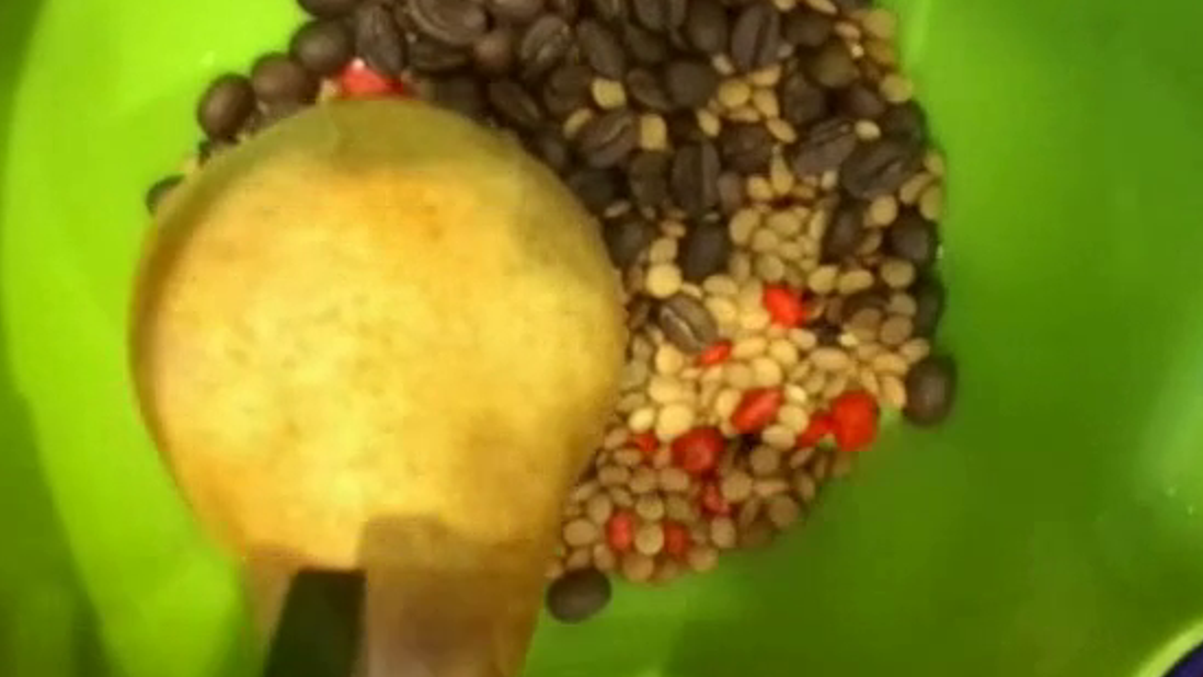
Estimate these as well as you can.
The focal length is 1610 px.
Prompt: Suppose the lens faces north horizontally: is the yellow-brown pear located at (x=377, y=323) more to the west or east of the image centre?
Response: west

Prompt: In which direction, right or left, would the yellow-brown pear located at (x=377, y=323) travel across the frame if it were taken away from the middle?
Response: left

